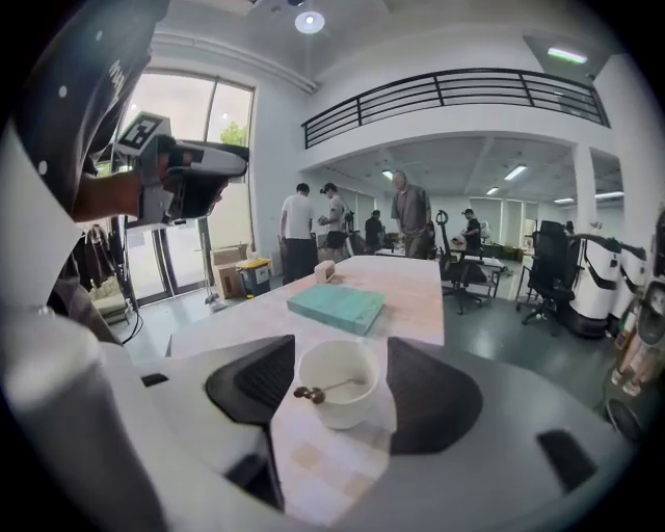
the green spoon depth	Not in view
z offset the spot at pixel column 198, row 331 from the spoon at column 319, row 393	20.8 cm
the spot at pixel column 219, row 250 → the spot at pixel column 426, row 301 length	289.2 cm
